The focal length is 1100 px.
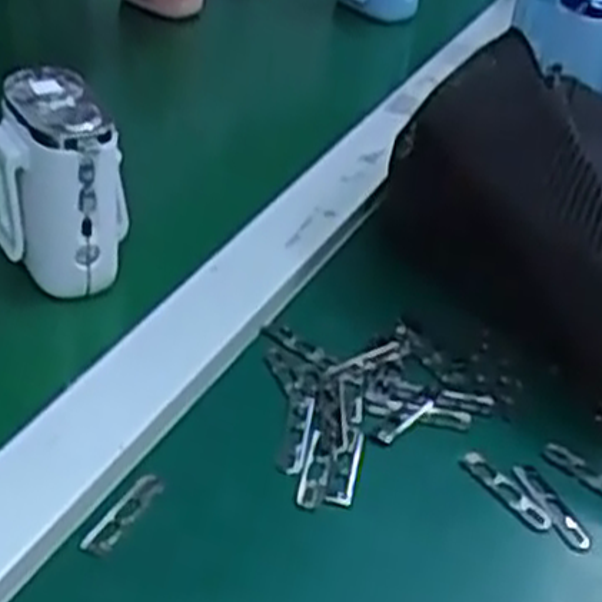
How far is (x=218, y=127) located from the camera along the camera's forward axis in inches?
35.83

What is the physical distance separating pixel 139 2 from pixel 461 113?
362mm

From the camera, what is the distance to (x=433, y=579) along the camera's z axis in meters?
0.385

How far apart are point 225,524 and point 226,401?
0.234ft

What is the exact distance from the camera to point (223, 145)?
920mm

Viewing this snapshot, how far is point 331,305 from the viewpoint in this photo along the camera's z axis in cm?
53.2

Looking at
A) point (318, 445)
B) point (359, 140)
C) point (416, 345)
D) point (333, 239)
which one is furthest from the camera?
point (359, 140)

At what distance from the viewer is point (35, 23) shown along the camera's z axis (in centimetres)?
95.4

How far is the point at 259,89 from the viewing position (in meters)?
0.906

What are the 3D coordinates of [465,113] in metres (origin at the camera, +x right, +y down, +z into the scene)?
(0.079, -0.090, 0.547)

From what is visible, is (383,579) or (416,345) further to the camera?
(416,345)

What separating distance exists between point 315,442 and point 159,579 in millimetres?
92

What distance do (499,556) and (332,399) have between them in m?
0.095

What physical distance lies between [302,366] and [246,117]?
0.480 metres

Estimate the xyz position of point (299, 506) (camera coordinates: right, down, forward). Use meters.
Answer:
(0.000, 0.076, 0.403)

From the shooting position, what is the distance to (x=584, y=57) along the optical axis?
0.700 m

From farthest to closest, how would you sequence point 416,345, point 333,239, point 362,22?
1. point 362,22
2. point 333,239
3. point 416,345

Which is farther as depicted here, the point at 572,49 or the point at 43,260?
the point at 572,49

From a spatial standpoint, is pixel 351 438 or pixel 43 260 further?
pixel 43 260

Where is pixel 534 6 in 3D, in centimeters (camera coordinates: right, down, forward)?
(15.5, -19.6, 76.1)

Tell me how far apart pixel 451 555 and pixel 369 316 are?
0.157 metres

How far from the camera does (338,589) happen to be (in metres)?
0.371

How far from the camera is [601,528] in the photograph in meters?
0.415
